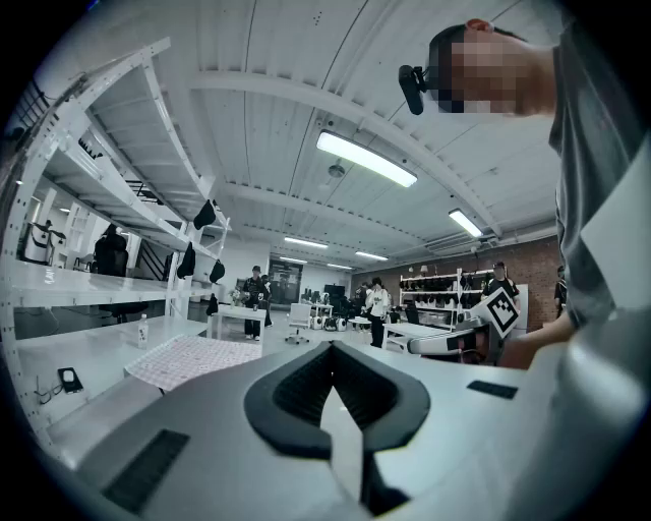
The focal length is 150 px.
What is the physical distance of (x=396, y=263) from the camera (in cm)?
494.5

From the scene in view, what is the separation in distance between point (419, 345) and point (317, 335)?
13.157 ft

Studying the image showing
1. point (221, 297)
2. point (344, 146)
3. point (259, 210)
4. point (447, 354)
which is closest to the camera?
point (447, 354)

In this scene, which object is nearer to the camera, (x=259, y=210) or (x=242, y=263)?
(x=259, y=210)

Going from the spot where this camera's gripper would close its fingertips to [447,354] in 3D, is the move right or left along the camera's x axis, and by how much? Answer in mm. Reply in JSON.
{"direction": "right", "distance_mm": 163}

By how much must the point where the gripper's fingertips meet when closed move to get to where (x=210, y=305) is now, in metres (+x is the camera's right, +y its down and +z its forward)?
(-1.363, 0.448, 1.381)

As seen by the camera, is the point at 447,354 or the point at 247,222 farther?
the point at 247,222

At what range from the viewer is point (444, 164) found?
146.7 centimetres

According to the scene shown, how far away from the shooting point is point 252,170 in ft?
6.783

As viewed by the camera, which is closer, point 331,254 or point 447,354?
point 447,354

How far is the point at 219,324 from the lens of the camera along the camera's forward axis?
6.864ft

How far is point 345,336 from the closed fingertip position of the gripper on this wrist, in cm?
430.5

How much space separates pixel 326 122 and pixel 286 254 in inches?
149.82

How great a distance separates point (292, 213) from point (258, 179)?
1.145 metres

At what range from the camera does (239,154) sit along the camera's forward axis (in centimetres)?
171.9

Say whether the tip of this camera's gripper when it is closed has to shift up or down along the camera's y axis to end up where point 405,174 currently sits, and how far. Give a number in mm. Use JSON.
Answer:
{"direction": "up", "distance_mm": 1021}

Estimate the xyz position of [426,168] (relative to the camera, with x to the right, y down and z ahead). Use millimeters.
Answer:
(1177, -1118, 1466)

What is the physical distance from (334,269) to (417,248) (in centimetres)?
270.1

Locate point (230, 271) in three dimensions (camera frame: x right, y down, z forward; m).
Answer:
(-3.179, 0.285, 4.556)

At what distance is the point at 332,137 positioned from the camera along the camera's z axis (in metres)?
1.166

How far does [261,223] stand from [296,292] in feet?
7.706

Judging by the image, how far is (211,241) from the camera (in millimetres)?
4326

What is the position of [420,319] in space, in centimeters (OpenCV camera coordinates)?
(248.4, 150.7, 359.5)

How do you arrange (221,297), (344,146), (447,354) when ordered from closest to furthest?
(447,354) < (344,146) < (221,297)

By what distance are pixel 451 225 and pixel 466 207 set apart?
0.766m

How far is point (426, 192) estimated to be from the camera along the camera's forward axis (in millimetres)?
2074

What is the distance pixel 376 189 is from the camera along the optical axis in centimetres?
225.8
